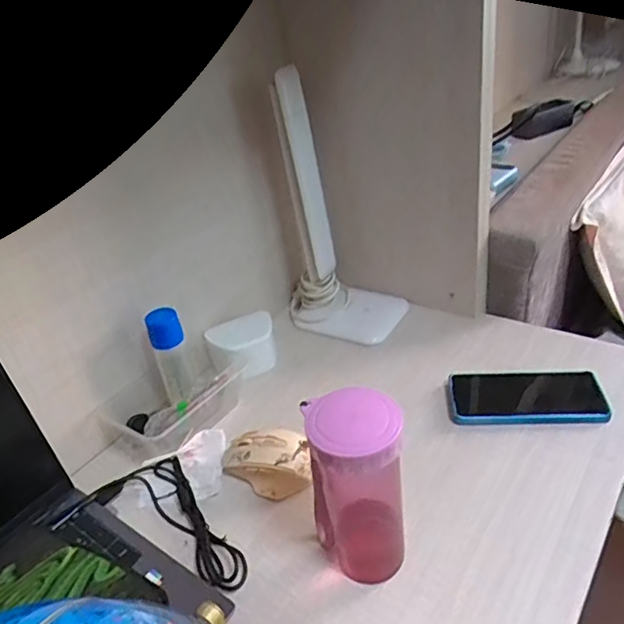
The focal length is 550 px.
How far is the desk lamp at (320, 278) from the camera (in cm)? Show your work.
Opposite edges: (268, 85), (389, 335)
Physical size across the line of sight ~ 37.0 cm
Size in the image = sqrt((389 - 268)**2 + (335 - 85)**2) = 278 px
Distance from the camera = focal length * physical size / size in the image = 550 * 37.0 / 278 = 73.2 cm
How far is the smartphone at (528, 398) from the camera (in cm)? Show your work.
Opposite edges: (446, 400), (606, 397)
Physical size across the line of sight ~ 18.3 cm
Size in the image = sqrt((606 - 446)**2 + (400 - 397)**2) = 160 px
Distance from the camera = focal length * physical size / size in the image = 550 * 18.3 / 160 = 62.9 cm
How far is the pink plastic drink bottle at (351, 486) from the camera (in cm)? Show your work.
Opposite edges: (347, 387), (374, 584)
Physical size across the line of sight ~ 16.3 cm
Size in the image = sqrt((374 - 347)**2 + (584 - 387)**2) = 199 px
Distance from the camera = focal length * physical size / size in the image = 550 * 16.3 / 199 = 45.1 cm
